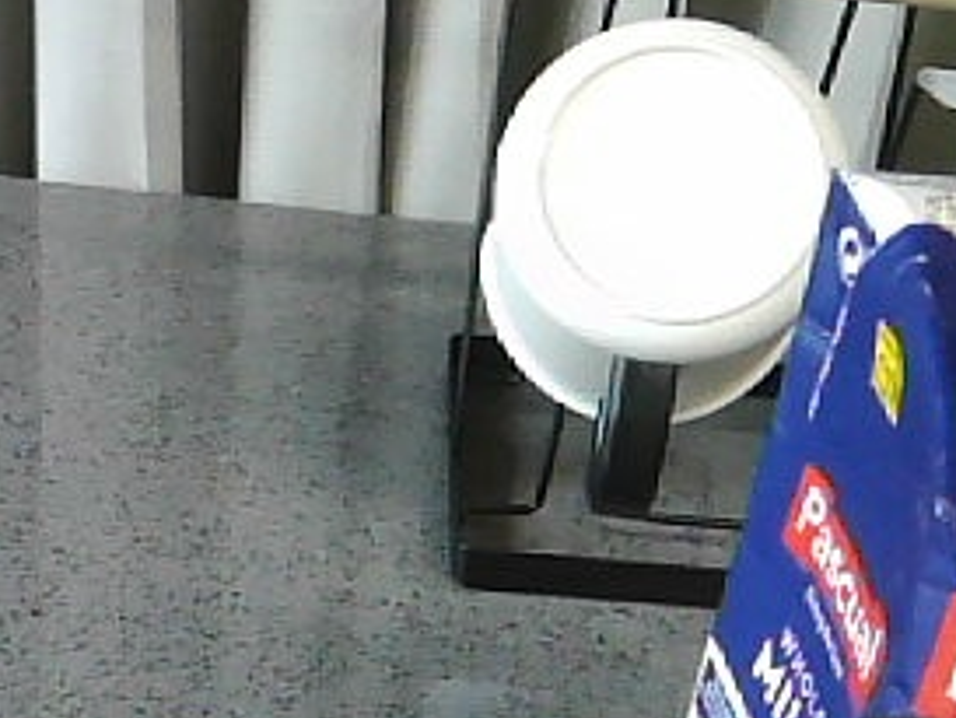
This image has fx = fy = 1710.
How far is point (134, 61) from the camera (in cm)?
67.7
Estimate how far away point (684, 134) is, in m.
0.417
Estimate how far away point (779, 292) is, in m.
0.409
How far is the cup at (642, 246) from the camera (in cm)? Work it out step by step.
Real span ≈ 10.7 cm
Edge pixels: (592, 414), (710, 21)
Apparent span = √((710 − 592)² + (414 − 21)²) = 410 px
Depth = focal length × real span / apparent span = 1710 × 10.7 / 410 = 44.6 cm
